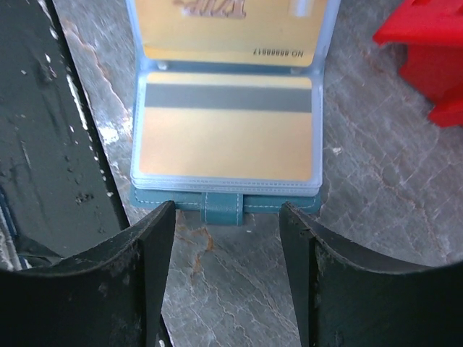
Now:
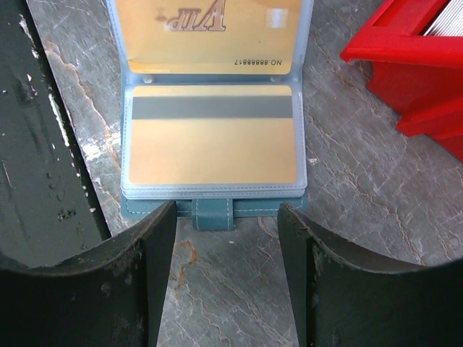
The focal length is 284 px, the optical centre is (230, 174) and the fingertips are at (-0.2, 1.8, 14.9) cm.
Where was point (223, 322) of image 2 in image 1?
[238, 310]
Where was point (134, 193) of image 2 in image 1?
[144, 182]
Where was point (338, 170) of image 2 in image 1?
[362, 161]
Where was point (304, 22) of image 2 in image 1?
[330, 10]
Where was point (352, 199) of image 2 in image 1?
[376, 191]
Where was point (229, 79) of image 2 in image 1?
[247, 69]
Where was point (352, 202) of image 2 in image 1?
[376, 195]
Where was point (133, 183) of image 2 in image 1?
[143, 172]
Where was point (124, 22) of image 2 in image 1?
[139, 5]
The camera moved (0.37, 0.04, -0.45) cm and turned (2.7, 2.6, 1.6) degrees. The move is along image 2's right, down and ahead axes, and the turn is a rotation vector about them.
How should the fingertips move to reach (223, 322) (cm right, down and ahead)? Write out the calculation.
Match in image 1: (238, 310)
Lens distortion: small
Without the rotation = (238, 310) rotated by (-2.7, -2.6, -1.6) degrees = (229, 327)
Parallax in x = 229 - 223 = 6 px, too small to triangulate
Depth ~ 16.2 cm
Right of the camera = (x - centre x) * depth / focal length = (223 - 230) * 16.2 / 284 = -0.4 cm
Down from the camera = (y - centre y) * depth / focal length = (322 - 174) * 16.2 / 284 = 8.4 cm
From the fingertips = (right, down, depth) - fingertips = (-0.4, 8.4, 16.2) - (-0.2, 1.8, 14.9) = (-0.2, 6.6, 1.3) cm
Is that point where the fingertips would close? no
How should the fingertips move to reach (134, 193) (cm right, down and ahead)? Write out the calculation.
Match in image 1: (144, 182)
Lens distortion: small
Without the rotation = (144, 182) rotated by (-2.7, -2.6, -1.6) degrees = (130, 198)
Parallax in y = 198 - 193 = 5 px, too small to triangulate
Depth ~ 14.6 cm
Right of the camera = (x - centre x) * depth / focal length = (134 - 230) * 14.6 / 284 = -4.9 cm
Down from the camera = (y - centre y) * depth / focal length = (193 - 174) * 14.6 / 284 = 1.0 cm
From the fingertips = (right, down, depth) - fingertips = (-4.9, 1.0, 14.6) - (-0.2, 1.8, 14.9) = (-4.7, -0.8, -0.3) cm
Is that point where the fingertips would close? maybe
